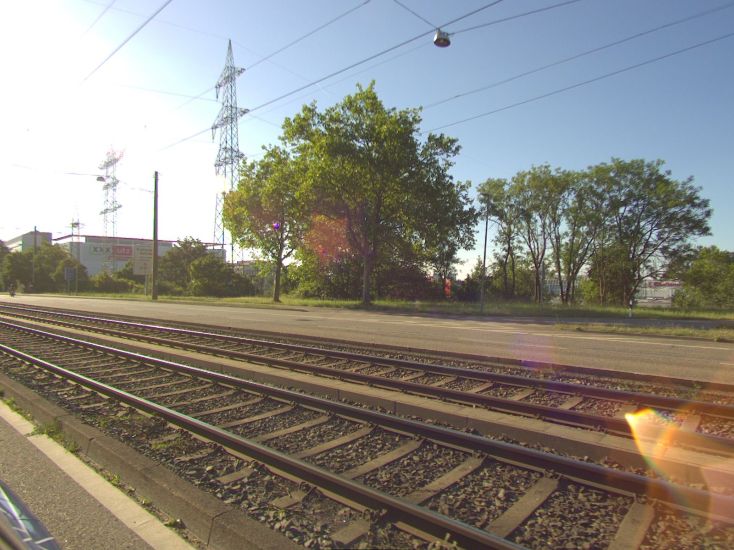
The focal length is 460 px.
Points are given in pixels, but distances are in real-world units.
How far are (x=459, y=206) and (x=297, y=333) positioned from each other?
70.4ft

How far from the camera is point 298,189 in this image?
29117 mm

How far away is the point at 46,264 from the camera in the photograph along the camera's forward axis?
79.2 m

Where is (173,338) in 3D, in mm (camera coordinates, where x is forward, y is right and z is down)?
(13718, -5782, 1851)

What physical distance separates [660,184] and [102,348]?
4449 cm

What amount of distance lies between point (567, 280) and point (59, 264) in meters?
73.4

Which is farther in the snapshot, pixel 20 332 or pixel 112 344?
pixel 20 332

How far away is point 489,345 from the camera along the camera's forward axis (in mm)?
11493

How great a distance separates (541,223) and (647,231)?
9.87 metres

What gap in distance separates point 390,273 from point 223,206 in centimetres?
2048

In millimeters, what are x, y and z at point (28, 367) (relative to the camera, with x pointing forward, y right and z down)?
(8663, -6379, 1688)

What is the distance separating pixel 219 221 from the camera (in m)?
38.0

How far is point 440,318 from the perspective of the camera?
2319 centimetres

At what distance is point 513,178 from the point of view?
47.3 m

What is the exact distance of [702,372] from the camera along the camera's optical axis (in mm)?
7805

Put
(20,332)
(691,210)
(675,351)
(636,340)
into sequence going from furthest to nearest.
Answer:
(691,210)
(20,332)
(636,340)
(675,351)

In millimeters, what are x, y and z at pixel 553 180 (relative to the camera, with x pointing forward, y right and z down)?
(44809, 18317, -9054)

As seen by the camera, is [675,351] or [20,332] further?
[20,332]

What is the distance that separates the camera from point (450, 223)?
2880cm

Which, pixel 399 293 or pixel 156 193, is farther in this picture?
pixel 399 293

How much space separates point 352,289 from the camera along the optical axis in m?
52.1

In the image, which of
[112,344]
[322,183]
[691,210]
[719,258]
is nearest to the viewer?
[112,344]

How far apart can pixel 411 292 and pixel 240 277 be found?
2700 centimetres
